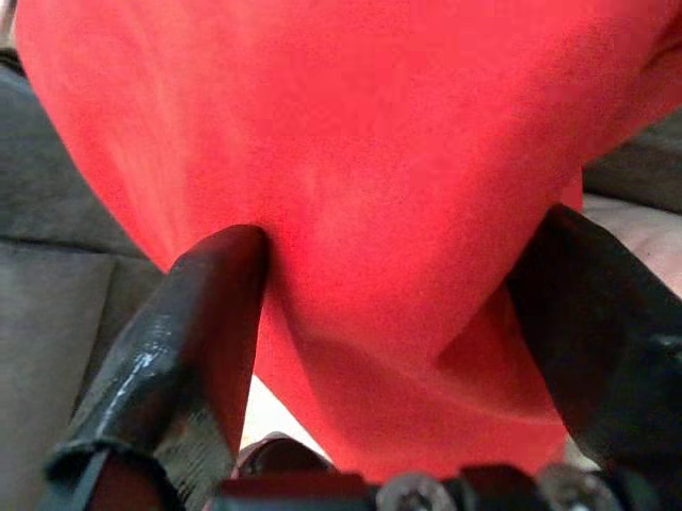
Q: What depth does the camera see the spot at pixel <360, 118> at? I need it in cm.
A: 7.3
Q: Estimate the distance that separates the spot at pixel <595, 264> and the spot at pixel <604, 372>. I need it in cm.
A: 1.7
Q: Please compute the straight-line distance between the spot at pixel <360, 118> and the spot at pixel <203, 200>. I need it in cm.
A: 5.0
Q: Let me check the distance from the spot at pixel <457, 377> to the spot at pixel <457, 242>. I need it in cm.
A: 2.9
